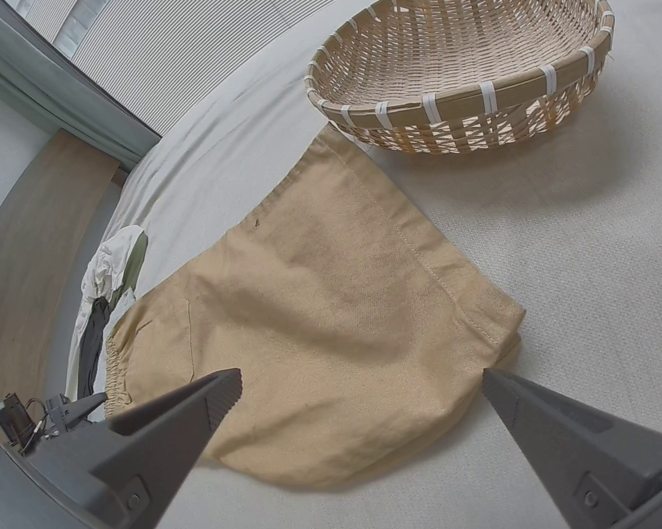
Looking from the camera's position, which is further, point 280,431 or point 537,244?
point 280,431

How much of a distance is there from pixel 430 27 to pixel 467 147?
0.23m

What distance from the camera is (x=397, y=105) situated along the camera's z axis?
13.1 cm

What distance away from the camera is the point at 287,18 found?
823mm

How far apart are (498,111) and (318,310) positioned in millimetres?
172

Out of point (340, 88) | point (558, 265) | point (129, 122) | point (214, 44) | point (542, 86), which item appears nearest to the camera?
point (542, 86)

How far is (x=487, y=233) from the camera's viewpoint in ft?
0.49

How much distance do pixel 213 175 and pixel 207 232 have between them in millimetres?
136

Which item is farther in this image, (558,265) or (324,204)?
(324,204)

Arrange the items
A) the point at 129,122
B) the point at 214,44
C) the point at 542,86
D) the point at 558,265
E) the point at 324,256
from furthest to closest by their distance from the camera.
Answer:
the point at 129,122, the point at 214,44, the point at 324,256, the point at 558,265, the point at 542,86

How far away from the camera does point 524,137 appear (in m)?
0.13

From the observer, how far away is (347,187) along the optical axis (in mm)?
217

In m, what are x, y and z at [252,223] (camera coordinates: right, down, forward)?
(-0.087, -0.044, 0.282)

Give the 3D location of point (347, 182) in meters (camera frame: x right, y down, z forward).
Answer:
(0.014, -0.070, 0.218)

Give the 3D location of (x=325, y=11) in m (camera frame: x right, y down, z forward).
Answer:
(-0.042, -0.856, 0.655)

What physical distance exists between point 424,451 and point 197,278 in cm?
27.5

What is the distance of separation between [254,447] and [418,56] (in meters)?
0.41

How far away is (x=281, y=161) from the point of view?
32.7 centimetres

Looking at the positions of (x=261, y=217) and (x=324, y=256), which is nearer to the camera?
(x=324, y=256)

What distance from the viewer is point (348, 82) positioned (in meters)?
0.25

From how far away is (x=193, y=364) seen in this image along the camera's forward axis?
0.24m

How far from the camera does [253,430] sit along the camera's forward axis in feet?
0.52

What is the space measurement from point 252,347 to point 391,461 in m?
0.14
